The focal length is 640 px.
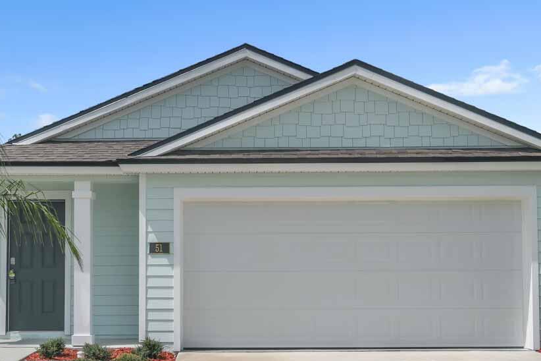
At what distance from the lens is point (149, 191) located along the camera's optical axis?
33.7ft

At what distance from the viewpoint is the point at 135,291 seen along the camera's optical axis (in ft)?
36.8

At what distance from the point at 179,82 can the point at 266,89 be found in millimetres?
1797

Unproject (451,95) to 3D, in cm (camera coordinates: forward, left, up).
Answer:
(1086, -289, 134)

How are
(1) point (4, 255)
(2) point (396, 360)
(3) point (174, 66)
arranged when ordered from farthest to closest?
(3) point (174, 66)
(1) point (4, 255)
(2) point (396, 360)

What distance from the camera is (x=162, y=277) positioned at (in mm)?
10035

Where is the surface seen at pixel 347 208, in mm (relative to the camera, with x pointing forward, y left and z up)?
(10658, -1240, -469)

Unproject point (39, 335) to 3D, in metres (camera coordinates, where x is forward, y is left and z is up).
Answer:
(11.22, 4.20, -2.80)

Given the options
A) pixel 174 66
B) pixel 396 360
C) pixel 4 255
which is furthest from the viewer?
pixel 174 66

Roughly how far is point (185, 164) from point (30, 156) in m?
2.98

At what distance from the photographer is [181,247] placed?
33.6 ft

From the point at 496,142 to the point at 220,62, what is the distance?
5.60 metres

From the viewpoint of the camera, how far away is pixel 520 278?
10.5 m

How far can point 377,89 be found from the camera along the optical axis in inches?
431

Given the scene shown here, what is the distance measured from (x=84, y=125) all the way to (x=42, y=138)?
3.03ft

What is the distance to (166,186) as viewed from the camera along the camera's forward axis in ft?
33.8

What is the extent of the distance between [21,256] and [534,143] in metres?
8.91

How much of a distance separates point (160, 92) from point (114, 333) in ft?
16.2

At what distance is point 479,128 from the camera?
10.9m

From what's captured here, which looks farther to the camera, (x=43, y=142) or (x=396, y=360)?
(x=43, y=142)

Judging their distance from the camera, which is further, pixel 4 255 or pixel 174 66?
pixel 174 66

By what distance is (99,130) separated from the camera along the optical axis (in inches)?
517

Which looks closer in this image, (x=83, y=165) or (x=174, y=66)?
(x=83, y=165)
